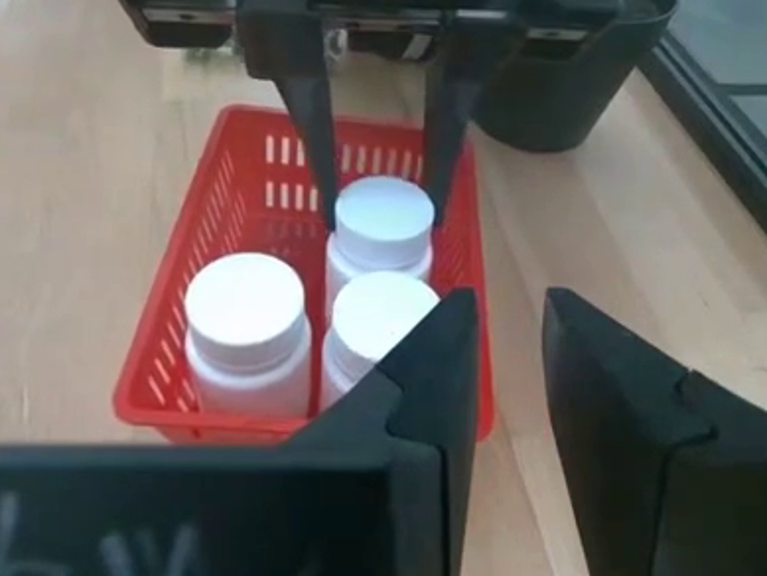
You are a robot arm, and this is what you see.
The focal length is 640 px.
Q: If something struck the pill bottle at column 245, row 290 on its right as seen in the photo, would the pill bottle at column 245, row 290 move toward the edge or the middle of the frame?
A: the edge
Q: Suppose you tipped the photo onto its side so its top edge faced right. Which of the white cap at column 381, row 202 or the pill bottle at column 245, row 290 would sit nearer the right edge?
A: the white cap
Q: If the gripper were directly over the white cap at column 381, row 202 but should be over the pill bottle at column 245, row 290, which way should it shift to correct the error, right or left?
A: left
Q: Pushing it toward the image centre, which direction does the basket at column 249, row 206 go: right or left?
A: right
